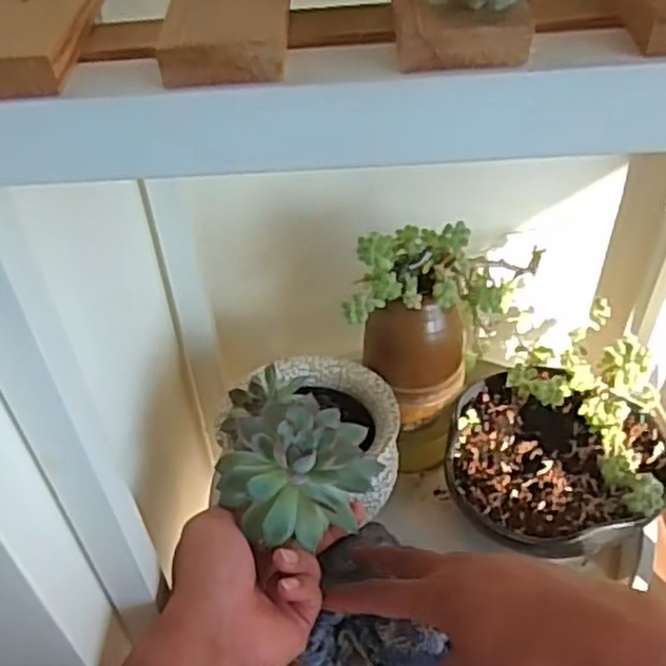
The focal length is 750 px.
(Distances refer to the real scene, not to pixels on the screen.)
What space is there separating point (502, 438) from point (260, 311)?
0.838 feet

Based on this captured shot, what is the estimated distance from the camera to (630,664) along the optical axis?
1.152ft

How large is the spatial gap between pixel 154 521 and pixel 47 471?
0.757 ft

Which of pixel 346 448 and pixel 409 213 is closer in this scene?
pixel 346 448

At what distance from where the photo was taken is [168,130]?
223 mm

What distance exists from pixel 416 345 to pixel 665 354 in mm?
232

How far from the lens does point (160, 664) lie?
0.363 metres

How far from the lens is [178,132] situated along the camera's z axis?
22.5 cm

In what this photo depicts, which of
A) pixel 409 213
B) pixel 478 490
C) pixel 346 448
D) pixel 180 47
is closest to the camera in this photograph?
pixel 180 47

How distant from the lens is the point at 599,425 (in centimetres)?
58.1

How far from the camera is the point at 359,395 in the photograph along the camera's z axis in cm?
58.1

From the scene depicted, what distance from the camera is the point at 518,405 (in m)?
0.608

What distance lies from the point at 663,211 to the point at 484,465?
254mm

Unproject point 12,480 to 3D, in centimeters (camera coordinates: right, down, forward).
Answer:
(-13.6, 6.2, 30.2)

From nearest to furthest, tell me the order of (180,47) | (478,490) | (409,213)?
(180,47) → (478,490) → (409,213)

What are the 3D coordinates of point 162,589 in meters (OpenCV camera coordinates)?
(-0.102, 0.154, 0.423)

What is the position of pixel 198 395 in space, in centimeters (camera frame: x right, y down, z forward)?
(-12.5, 6.0, 68.1)

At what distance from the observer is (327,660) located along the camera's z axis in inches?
18.65

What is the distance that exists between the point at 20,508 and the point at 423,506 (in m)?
0.382

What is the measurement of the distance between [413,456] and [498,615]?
10.03 inches

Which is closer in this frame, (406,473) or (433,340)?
(433,340)

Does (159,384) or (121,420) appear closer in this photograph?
(121,420)

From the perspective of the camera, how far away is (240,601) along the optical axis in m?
0.408
